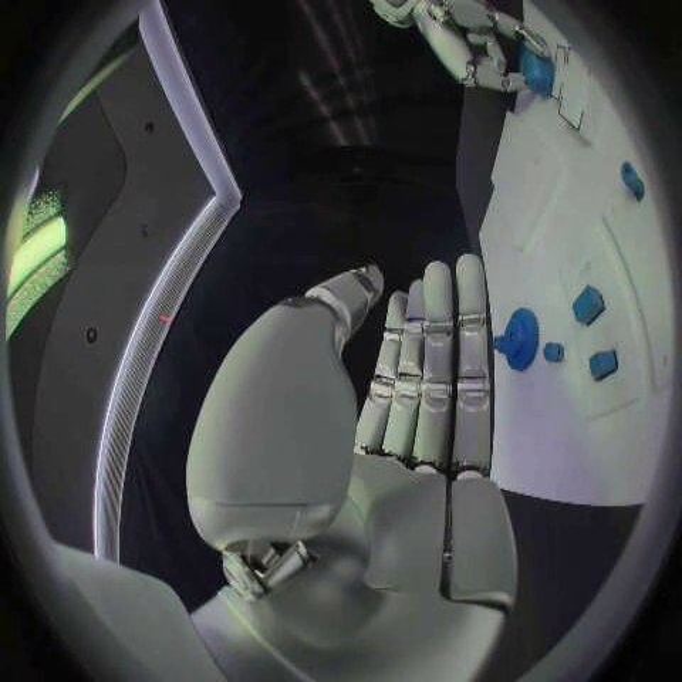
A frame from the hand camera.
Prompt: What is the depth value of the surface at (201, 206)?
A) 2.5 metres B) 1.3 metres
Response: B)

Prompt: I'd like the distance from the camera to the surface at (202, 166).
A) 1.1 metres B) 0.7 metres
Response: A)

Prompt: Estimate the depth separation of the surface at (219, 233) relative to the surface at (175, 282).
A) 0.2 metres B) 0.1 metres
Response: A)

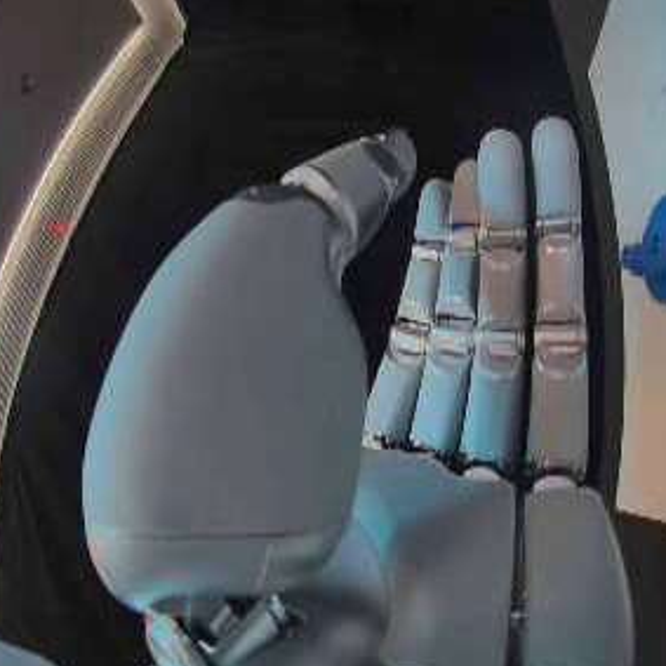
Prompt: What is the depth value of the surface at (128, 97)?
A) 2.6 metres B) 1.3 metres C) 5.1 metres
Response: B)

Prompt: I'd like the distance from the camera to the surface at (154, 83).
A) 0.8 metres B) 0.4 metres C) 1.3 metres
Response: C)

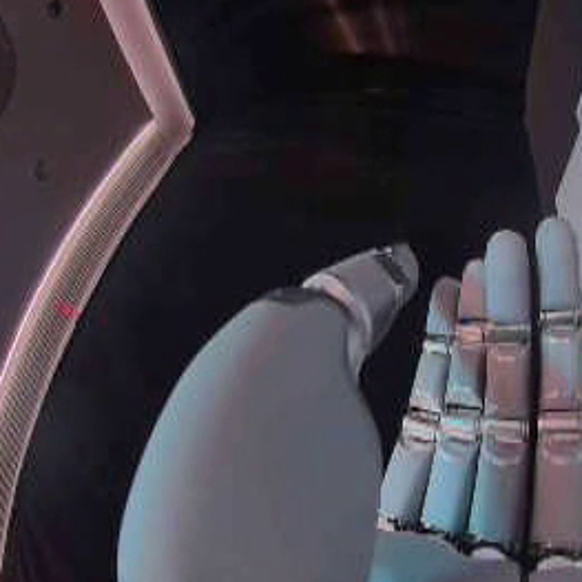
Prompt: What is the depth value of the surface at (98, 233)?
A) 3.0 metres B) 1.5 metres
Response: B)

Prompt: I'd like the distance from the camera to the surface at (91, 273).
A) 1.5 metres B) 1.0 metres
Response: A)

